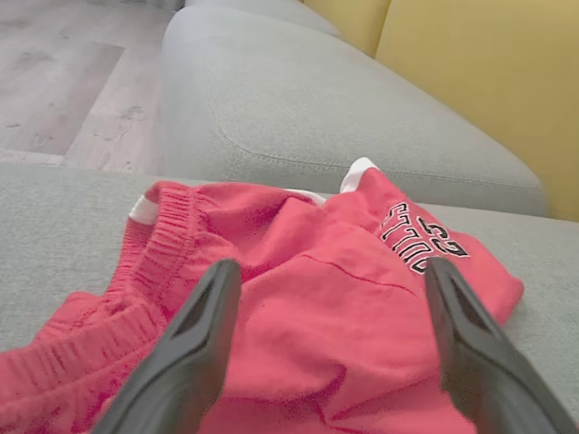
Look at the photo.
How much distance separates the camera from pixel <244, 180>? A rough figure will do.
It's roughly 57 centimeters from the lens.

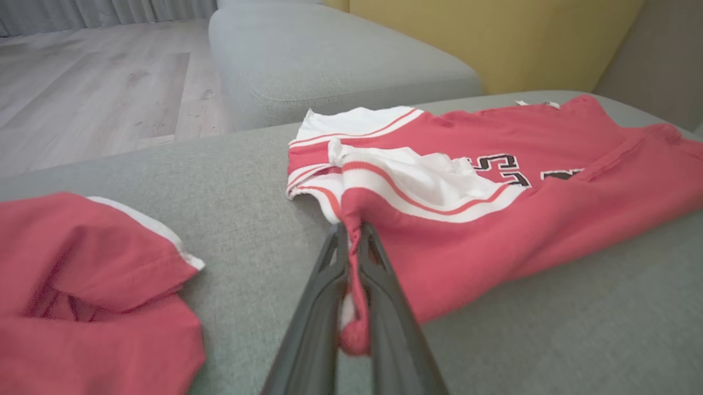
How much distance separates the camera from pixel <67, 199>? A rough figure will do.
It's roughly 14 centimeters from the lens.

